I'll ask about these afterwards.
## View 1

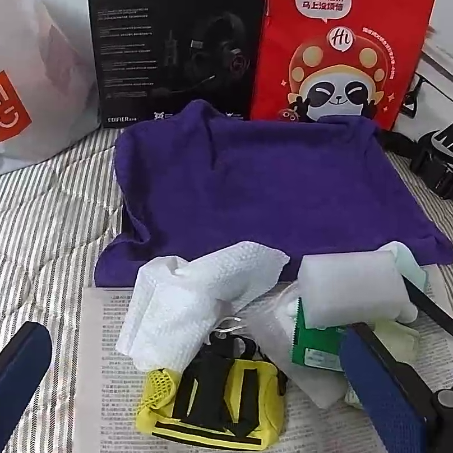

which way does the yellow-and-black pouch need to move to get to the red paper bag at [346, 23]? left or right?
right
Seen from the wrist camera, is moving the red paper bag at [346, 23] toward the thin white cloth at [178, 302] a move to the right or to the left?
left
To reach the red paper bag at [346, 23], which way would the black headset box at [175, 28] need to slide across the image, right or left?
right
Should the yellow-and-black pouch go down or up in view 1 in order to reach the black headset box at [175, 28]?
up
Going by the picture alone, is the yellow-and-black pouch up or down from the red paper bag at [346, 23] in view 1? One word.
down
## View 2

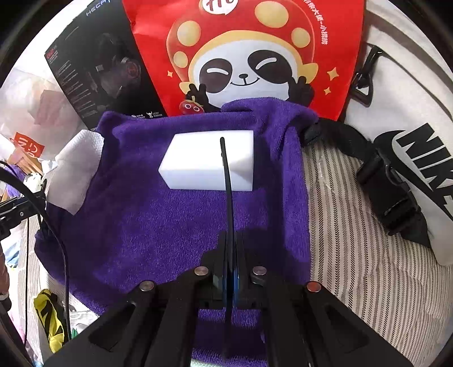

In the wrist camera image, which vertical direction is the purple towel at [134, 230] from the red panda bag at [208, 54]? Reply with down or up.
down
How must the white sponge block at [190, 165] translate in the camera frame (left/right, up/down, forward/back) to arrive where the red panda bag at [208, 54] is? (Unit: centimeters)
1.1 centimeters to the right, 11.2 centimeters up and 1.0 centimeters back
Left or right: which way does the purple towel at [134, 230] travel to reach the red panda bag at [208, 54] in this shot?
right
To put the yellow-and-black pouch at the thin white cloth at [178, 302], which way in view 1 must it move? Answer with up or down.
up
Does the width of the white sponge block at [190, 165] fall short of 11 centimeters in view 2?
yes
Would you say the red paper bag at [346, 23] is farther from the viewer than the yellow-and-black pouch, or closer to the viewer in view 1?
farther
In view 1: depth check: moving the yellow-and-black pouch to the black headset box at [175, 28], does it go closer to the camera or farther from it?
farther
